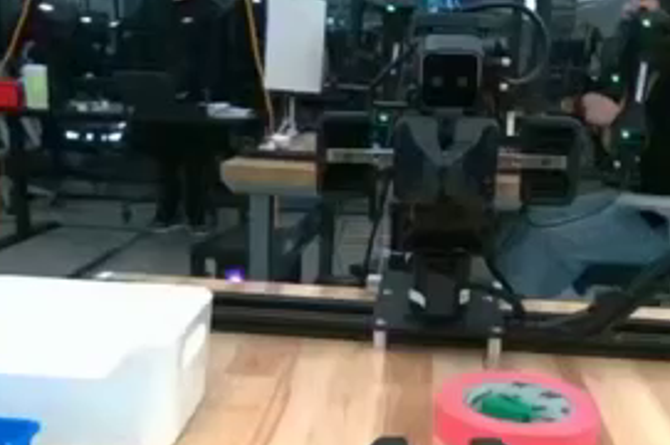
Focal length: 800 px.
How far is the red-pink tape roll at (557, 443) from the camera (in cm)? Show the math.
Actual size ≈ 11.7 cm
Edge pixels: (435, 398), (600, 434)
Size in the image = sqrt((600 - 435)^2 + (434 - 398)^2) = 169 px
Distance from the camera = focal length * actual size / size in the image = 800 * 11.7 / 169 = 55.4 cm
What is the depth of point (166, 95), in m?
3.593
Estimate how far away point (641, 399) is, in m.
0.660
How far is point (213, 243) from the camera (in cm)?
269.6
